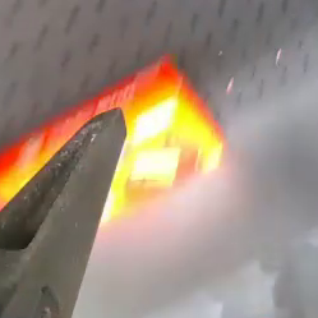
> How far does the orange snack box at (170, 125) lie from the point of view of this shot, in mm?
344 millimetres
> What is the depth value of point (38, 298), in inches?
3.4 inches
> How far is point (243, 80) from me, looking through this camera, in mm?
393 millimetres
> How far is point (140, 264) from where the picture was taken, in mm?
382 millimetres
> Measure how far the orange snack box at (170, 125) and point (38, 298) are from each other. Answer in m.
0.266 metres
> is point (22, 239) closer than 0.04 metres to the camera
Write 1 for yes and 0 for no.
0
